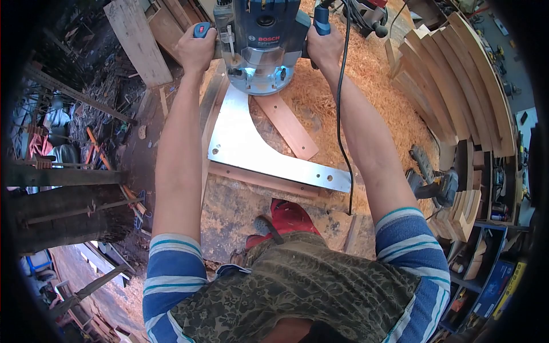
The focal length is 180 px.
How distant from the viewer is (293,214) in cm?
68.4

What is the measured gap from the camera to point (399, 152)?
1.581 ft

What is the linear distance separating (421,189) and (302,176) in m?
0.410

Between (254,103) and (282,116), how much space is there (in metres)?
0.087

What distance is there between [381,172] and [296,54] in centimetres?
29.7

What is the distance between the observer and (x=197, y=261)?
0.647 feet

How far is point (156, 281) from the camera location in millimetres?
145

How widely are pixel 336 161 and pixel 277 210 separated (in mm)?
381

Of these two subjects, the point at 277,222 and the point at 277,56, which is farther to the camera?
the point at 277,222

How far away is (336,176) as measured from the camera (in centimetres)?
41.9

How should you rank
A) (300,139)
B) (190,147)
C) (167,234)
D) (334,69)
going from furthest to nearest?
(300,139), (334,69), (190,147), (167,234)

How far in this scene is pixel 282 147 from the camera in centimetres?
46.9

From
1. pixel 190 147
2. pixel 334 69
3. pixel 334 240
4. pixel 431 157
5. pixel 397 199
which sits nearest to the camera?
pixel 397 199

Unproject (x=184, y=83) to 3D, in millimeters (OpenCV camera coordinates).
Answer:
(-172, -162, 277)

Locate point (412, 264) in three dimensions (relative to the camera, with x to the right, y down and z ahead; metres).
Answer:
(0.167, 0.116, 0.138)

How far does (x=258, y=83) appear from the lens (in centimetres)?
38.9

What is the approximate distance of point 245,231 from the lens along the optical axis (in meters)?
1.296

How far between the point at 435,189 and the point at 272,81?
0.543 metres

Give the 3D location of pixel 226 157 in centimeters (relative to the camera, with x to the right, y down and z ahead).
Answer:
(-11.0, -2.4, 39.4)

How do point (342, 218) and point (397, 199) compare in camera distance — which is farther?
point (342, 218)

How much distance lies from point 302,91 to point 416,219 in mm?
433

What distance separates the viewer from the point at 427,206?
511 mm

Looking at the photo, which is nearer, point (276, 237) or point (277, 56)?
point (277, 56)
